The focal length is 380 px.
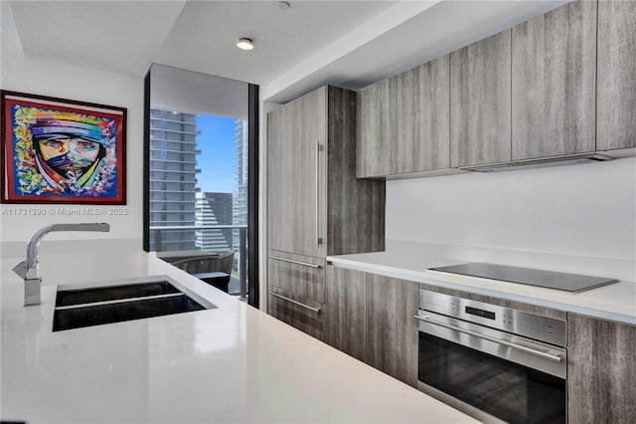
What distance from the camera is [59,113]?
2.78m

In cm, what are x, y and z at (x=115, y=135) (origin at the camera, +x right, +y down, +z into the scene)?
(-163, -61, 303)

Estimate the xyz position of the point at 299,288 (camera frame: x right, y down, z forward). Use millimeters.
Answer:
(-146, 602, 2982)

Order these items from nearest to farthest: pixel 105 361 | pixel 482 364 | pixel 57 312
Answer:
pixel 105 361 < pixel 57 312 < pixel 482 364

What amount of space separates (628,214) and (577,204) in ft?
0.72

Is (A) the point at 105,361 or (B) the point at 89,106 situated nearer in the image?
(A) the point at 105,361

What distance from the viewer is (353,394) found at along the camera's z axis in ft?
2.04

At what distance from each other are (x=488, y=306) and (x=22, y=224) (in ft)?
9.98

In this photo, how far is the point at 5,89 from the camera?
2623 mm

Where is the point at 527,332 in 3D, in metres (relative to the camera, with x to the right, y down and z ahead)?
(0.84, 0.48, 1.51)

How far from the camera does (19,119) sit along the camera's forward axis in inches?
104

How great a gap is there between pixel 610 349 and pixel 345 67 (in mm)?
2224

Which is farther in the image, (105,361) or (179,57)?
(179,57)

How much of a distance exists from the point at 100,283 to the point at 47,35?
5.63 feet

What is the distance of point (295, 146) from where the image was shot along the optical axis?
311cm

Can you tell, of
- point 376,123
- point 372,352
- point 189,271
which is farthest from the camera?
point 189,271

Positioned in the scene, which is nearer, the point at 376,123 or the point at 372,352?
the point at 372,352

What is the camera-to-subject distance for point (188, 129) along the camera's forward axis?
427cm

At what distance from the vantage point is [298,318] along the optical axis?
2.99 m

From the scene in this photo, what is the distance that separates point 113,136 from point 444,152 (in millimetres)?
2532

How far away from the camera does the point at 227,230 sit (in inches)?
170

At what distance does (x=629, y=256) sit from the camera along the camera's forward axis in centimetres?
174

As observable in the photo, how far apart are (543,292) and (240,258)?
3.16 metres
